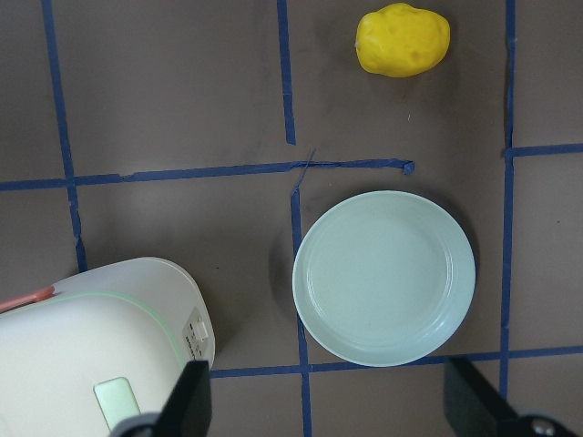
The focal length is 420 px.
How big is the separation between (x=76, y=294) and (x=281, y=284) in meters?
0.222

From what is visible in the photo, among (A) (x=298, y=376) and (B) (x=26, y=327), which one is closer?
(B) (x=26, y=327)

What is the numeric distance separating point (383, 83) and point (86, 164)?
13.11 inches

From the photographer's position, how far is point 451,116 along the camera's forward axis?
0.454 m

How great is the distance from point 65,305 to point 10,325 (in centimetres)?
3.9

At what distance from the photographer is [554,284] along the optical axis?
0.487m

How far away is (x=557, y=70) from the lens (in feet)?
1.465

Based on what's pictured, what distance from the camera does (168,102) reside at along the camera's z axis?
1.473 ft

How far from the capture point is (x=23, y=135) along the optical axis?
0.453 metres

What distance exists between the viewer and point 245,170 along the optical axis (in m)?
0.462

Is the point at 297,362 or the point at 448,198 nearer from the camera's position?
the point at 448,198

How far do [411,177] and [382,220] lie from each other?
0.058 metres

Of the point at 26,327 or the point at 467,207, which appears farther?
the point at 467,207

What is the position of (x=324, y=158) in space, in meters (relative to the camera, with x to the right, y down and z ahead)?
(0.030, -0.062, 0.461)

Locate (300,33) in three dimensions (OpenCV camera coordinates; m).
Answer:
(0.003, -0.190, 0.438)

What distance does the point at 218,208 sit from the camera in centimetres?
46.9

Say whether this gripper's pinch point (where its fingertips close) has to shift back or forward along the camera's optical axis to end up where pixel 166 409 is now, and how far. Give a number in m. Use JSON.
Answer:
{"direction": "back", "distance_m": 0.047}

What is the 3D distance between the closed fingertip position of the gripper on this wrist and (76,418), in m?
0.240

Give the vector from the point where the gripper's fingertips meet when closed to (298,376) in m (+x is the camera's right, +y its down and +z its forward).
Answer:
(-0.009, 0.132, 0.344)

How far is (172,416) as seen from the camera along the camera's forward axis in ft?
0.357

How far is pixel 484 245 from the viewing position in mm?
478

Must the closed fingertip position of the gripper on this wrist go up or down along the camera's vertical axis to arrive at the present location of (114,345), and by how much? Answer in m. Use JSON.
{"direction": "down", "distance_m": 0.033}

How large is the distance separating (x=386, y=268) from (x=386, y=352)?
9.8 centimetres

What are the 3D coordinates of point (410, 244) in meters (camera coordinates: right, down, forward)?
(0.126, 0.032, 0.469)

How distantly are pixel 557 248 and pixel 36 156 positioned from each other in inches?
23.23
